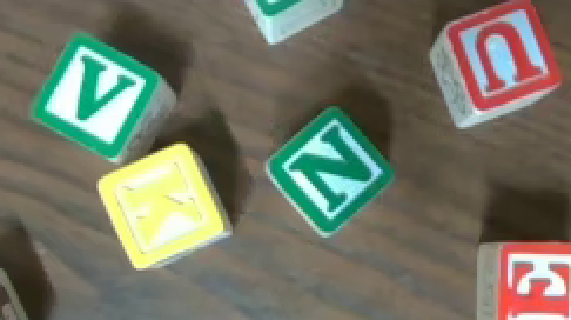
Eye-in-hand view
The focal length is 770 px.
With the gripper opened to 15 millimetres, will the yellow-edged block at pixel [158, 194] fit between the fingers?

nope

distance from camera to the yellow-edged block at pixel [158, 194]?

23.1 centimetres

